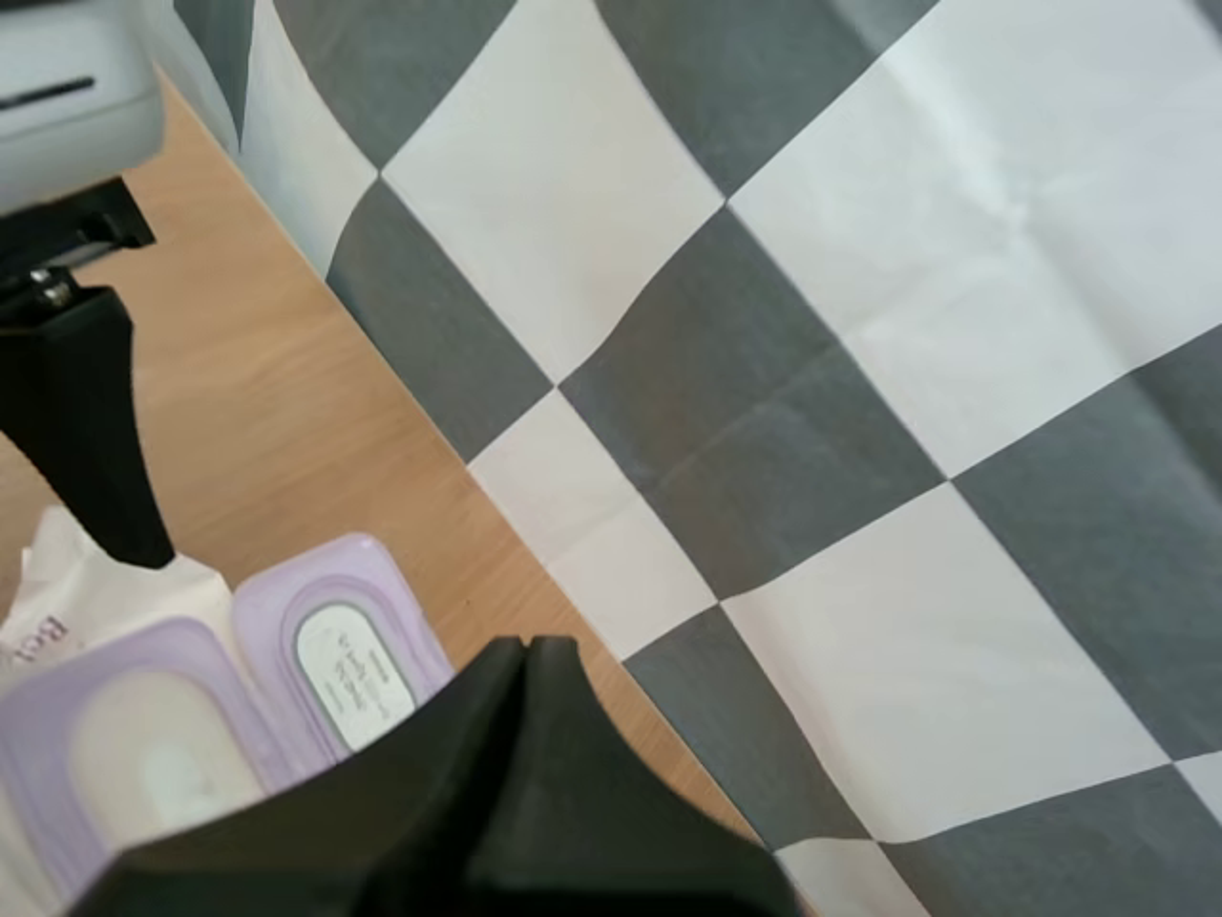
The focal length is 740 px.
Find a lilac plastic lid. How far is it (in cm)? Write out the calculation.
Location: (350, 574)
Edges: (260, 687), (419, 607)
Apparent size = √((419 − 260)² + (687 − 607)²) = 178 px
True size ≈ 7.1 cm
Depth = focal length × true size / apparent size = 740 × 7.1 / 178 = 29.5 cm
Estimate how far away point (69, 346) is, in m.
0.160
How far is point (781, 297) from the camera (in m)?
0.329
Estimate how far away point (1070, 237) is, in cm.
27.3
